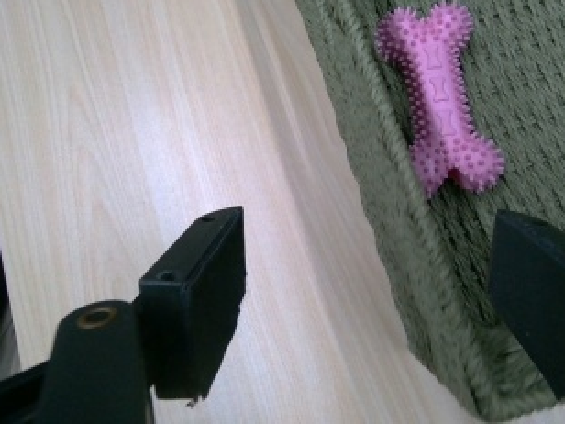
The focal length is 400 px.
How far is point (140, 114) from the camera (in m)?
0.270
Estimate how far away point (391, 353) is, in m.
0.230
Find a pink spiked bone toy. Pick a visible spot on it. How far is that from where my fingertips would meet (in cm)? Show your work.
Where the fingertips would meet: at (358, 234), depth ≈ 11.2 cm
Pink spiked bone toy: at (420, 44), depth ≈ 23.0 cm
Forward = object depth - fingertip depth = 23.0 - 11.2 = 11.8 cm
Right of the fingertips ≈ 4.6 cm
Down from the fingertips ≈ -10.1 cm
Total distance = √(forward² + right² + down²) = √(11.8² + 4.6² + (-10.1)²) = 16.2 cm
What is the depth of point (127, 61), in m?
0.279
